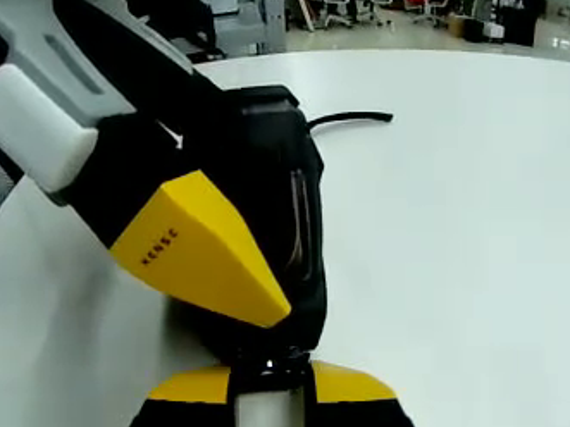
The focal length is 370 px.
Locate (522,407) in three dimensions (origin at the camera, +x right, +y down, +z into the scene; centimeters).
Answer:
(9.5, 7.9, 10.7)

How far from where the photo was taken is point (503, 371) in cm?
12.2

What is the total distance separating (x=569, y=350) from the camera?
0.12 meters

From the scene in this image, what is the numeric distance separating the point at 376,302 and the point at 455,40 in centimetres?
456.3

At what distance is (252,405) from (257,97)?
112 mm

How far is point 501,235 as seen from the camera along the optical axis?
184mm

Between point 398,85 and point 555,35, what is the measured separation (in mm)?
5622

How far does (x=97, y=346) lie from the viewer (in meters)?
0.14

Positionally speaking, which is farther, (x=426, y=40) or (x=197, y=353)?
(x=426, y=40)

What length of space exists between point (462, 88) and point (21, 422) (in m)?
0.47

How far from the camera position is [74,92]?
75 millimetres

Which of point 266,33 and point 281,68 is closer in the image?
point 281,68

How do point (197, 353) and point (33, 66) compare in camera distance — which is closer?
point (33, 66)

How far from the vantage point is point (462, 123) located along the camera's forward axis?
296mm

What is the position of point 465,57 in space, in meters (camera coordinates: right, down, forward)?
(0.281, -0.236, 0.476)

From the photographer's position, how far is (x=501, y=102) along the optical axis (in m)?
0.34

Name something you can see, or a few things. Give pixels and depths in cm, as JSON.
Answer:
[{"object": "end hook", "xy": [269, 369], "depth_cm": 12.1}]

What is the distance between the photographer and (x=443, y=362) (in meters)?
0.13
